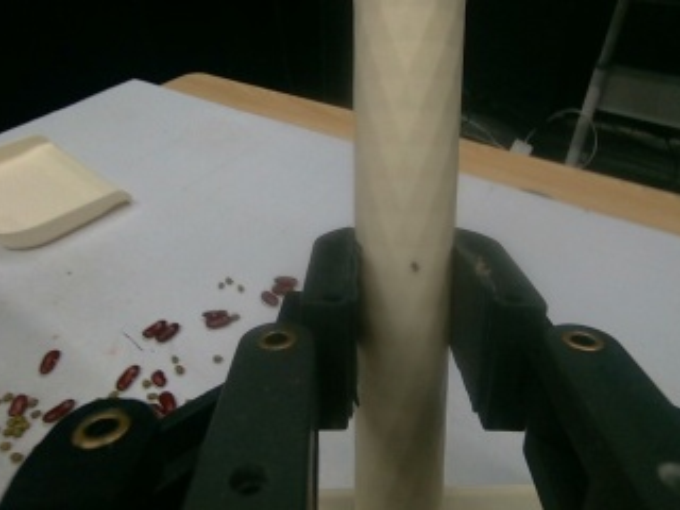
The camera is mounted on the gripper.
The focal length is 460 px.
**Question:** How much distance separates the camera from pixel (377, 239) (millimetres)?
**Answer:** Pixel (377, 239) has a depth from the camera of 91 mm.

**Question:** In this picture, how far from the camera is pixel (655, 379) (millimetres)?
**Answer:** Pixel (655, 379) appears at a camera distance of 254 mm.

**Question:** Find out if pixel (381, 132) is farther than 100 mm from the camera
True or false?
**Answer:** false

